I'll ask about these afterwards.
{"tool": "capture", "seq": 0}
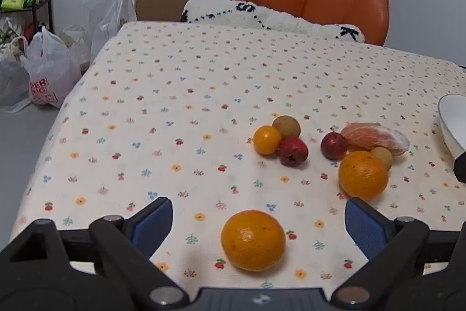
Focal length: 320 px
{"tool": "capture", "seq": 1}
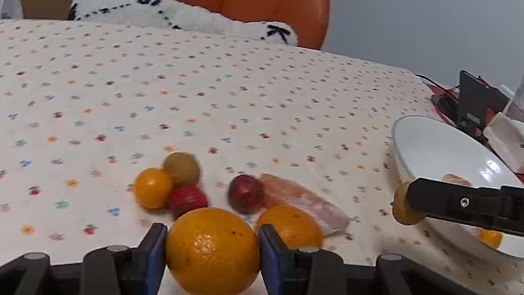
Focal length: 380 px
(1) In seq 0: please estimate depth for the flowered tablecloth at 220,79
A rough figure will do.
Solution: about 0.37 m
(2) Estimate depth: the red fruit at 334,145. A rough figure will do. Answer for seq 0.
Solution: about 0.28 m
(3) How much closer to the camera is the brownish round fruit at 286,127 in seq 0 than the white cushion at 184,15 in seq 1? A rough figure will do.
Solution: 0.44 m
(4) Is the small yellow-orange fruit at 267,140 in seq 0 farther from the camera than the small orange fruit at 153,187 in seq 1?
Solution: yes
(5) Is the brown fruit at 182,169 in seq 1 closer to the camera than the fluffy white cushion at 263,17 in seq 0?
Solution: yes
